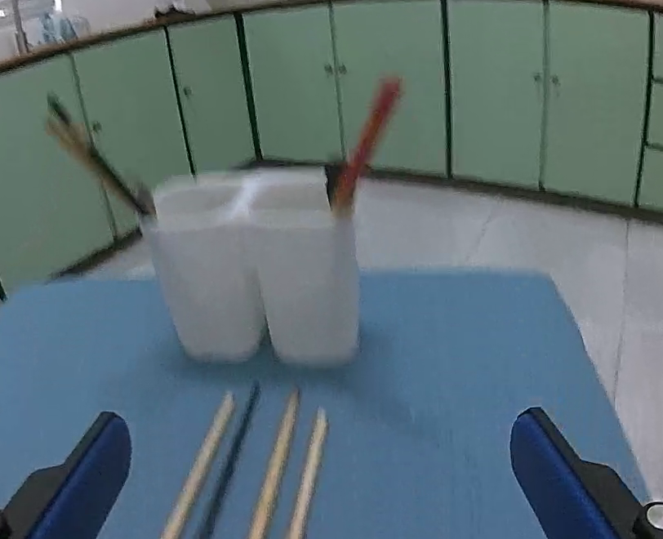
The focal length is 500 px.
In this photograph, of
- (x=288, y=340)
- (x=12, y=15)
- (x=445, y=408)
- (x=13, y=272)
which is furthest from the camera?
(x=12, y=15)

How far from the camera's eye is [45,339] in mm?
417

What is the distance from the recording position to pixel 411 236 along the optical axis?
5.285 ft

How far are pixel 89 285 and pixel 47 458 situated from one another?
0.789 ft

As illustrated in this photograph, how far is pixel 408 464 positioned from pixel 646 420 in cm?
85.1

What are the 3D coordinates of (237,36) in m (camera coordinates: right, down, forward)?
(-0.415, -1.039, 2.035)

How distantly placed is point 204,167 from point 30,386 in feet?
5.823

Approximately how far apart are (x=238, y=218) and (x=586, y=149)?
161.5cm

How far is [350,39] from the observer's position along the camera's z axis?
1.813m

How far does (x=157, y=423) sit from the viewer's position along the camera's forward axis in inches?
12.62

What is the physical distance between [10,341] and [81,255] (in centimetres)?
128.6

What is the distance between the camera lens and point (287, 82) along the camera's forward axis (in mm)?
2061

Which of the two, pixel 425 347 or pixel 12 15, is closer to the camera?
pixel 425 347

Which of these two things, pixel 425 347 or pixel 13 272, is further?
pixel 13 272

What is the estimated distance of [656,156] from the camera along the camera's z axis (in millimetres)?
1418

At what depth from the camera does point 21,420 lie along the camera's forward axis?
0.325 meters

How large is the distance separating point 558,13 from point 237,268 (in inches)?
61.48

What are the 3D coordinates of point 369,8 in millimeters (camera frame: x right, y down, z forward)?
(147, -982, 1705)

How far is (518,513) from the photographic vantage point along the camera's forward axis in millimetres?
238

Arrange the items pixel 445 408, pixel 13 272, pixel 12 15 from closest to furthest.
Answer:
pixel 445 408 → pixel 13 272 → pixel 12 15

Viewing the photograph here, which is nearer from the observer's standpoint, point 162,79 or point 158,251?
point 158,251

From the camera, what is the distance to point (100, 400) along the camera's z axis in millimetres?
343

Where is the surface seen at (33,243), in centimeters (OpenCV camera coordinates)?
(-95.5, -8.4, 140.3)
